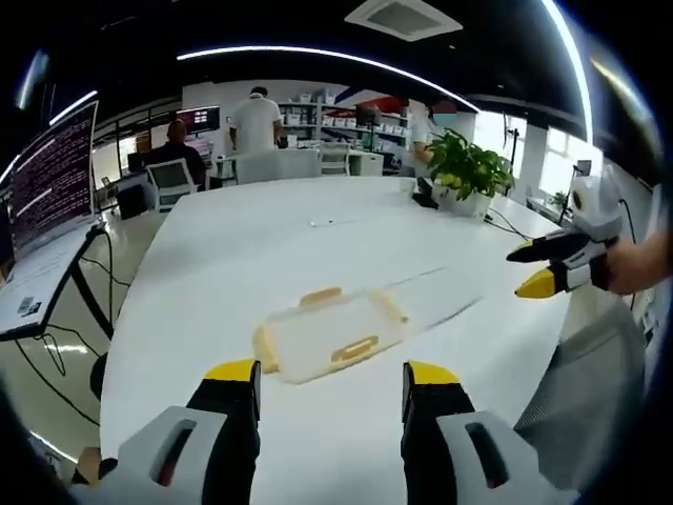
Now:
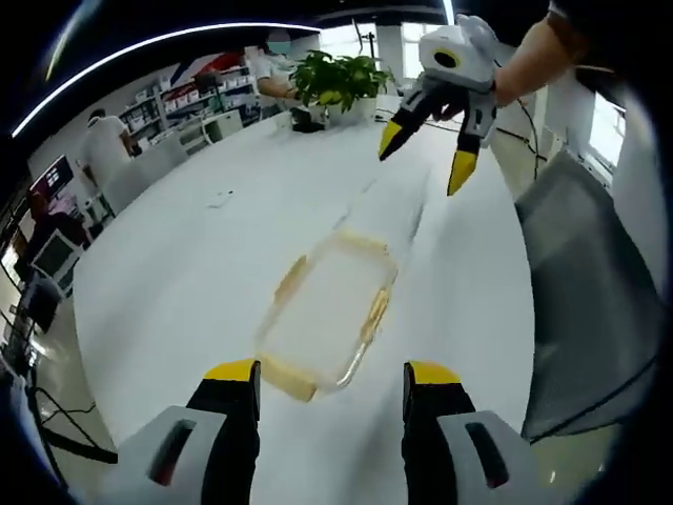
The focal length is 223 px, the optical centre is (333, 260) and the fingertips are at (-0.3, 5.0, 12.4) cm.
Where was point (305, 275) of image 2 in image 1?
[335, 303]
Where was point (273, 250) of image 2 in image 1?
[328, 276]
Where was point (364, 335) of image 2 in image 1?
[334, 360]
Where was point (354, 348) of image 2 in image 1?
[323, 365]
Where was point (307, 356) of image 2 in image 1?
[290, 349]
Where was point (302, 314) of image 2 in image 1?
[310, 324]
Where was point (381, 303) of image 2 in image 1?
[363, 348]
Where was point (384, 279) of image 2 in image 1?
[385, 339]
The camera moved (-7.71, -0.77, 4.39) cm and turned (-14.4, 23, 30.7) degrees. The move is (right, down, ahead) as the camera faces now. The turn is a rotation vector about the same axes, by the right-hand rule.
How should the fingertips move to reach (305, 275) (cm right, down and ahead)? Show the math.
Same point in image 1: (335, 303)
Lens distortion: small
Without the rotation = (335, 303) rotated by (14.4, -23, -30.7) degrees = (254, 267)
Parallax in x = 254 - 305 = -51 px
Pixels from centre = 254 - 333 = -79 px
Depth = (focal length * move right - pixels from centre * move ahead) / parallax = (223 * (-7.71) - (-79) * 4.39) / (-51) = (-1719.33 - (-346.81)) / (-51) = -1372.52 / (-51) = 26.9 cm
Right of the camera = (x - centre x) * depth / focal length = (305 - 333) * 26.9 / 223 = -3.4 cm
Down from the camera = (y - centre y) * depth / focal length = (275 - 260) * 26.9 / 223 = 1.8 cm
From the fingertips = (right, down, depth) - fingertips = (-3.4, 1.8, 26.9) - (-0.3, 5.0, 12.4) = (-3.1, -3.2, 14.5) cm
Between the fingers? no
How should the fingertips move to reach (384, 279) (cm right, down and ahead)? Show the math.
Same point in image 1: (385, 339)
Lens distortion: too large to triangulate
Estimated depth ≈ 25.5 cm
Right of the camera ≈ 6.0 cm
Down from the camera ≈ 2.2 cm
From the fingertips = (right, down, depth) - fingertips = (6.0, 2.2, 25.5) - (-0.3, 5.0, 12.4) = (6.3, -2.8, 13.1) cm
Between the fingers? no
